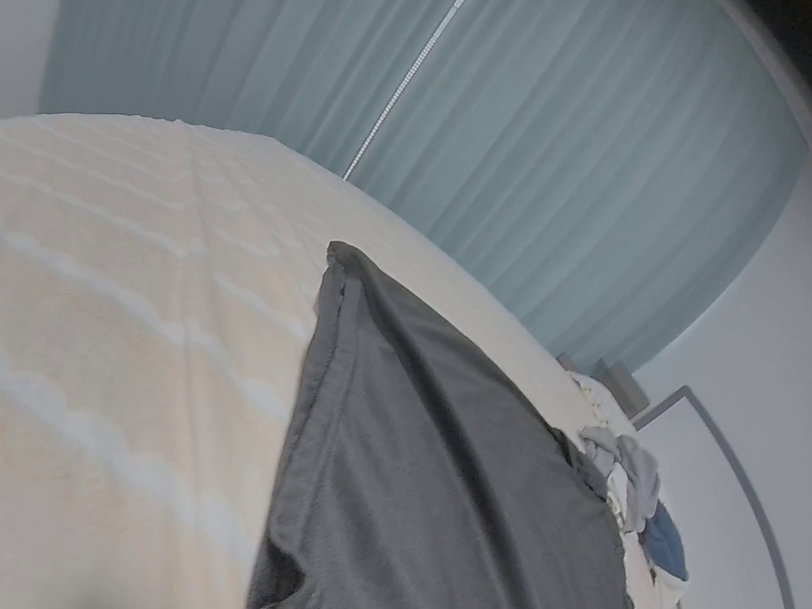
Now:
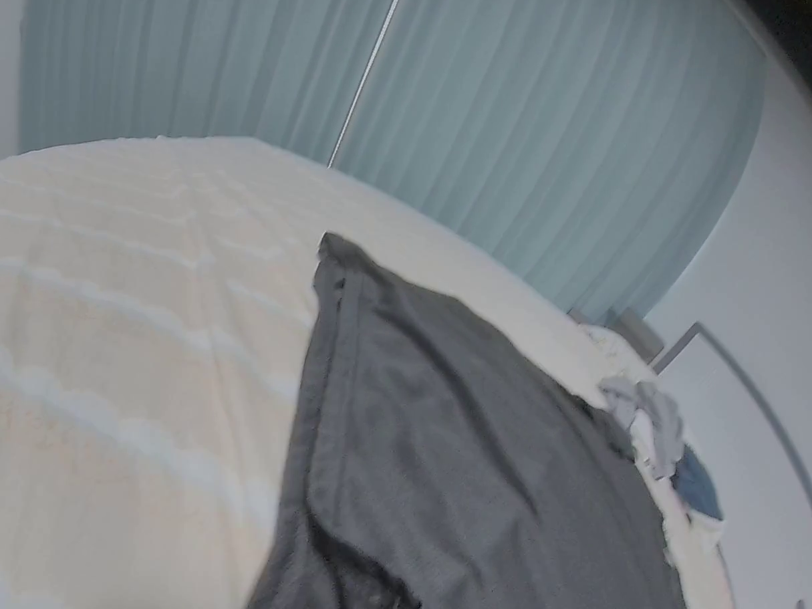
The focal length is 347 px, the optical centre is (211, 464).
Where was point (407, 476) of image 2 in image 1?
[378, 505]
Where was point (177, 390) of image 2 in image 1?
[140, 383]
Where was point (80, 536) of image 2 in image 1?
[7, 536]
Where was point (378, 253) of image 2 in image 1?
[381, 266]
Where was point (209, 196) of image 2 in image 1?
[214, 186]
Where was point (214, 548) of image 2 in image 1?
[155, 566]
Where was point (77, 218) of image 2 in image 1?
[70, 189]
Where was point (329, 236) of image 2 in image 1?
[335, 244]
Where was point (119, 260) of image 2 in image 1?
[105, 236]
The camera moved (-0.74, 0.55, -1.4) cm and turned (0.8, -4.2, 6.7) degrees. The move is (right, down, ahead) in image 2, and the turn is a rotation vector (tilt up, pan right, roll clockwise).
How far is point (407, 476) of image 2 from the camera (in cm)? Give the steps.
Same point in image 1: (378, 505)
Lens distortion: too large to triangulate
Estimated depth ≈ 16.0 cm
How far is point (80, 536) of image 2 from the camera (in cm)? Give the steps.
Same point in image 1: (7, 536)
Lens distortion: too large to triangulate
Estimated depth ≈ 11.4 cm
